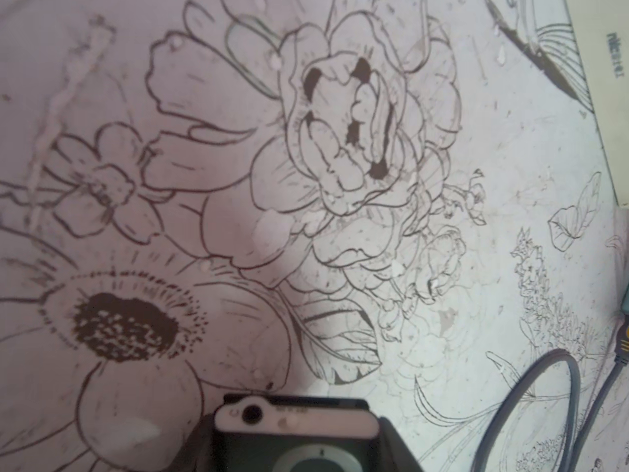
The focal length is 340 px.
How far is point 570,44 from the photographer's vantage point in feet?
0.567

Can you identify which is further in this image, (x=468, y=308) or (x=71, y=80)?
(x=468, y=308)

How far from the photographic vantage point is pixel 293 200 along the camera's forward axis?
0.319 ft

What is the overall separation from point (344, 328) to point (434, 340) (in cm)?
5.4

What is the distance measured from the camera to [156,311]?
0.263 feet

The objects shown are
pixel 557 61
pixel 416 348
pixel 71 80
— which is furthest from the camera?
pixel 557 61

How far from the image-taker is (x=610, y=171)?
228mm

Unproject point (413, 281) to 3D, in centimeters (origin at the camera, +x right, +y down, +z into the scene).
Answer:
(3.8, 1.7, 13.4)

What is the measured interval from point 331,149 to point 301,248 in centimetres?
2.9

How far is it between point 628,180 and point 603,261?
0.058 m

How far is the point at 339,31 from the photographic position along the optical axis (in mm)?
97

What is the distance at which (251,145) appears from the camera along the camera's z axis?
0.088 metres

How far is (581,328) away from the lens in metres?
0.254

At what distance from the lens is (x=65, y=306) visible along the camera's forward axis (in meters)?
0.069

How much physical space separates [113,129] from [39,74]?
1.4 cm

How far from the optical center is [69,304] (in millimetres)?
70

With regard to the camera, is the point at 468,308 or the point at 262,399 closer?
the point at 262,399

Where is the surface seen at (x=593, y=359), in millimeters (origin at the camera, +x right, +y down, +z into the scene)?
(225, 94, 283)

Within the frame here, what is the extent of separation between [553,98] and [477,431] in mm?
166

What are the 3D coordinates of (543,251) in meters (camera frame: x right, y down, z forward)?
(0.127, 0.008, 0.196)

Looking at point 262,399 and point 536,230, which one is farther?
point 536,230

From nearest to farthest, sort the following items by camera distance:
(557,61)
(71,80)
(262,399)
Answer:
(71,80) → (262,399) → (557,61)

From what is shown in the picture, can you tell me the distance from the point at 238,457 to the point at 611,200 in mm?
282
